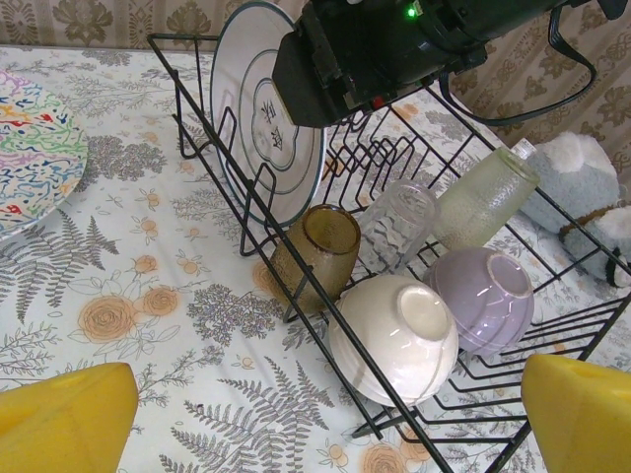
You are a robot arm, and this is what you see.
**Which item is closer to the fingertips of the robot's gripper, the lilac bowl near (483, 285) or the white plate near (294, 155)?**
white plate

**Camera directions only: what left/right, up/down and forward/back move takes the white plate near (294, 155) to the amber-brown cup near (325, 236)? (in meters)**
0.026 to the right; 0.068 down; 0.027 back

